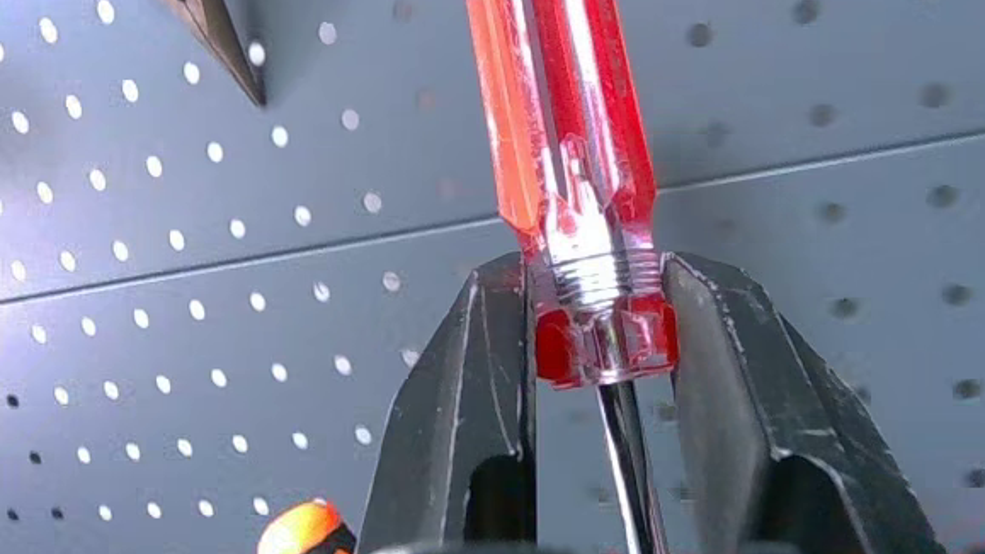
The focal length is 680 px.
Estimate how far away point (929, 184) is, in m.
0.150
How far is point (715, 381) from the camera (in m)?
0.077
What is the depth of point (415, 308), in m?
0.196
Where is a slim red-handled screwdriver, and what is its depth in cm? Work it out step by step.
Position in the image: (562, 106)
Opposite edges: (504, 217), (655, 190)
Span in pixels = √((655 - 504)² + (217 - 190)²) = 153 px
Physical span ≈ 2.3 cm
Depth = focal length · physical span / span in pixels = 680 · 2.3 / 153 = 10.2 cm
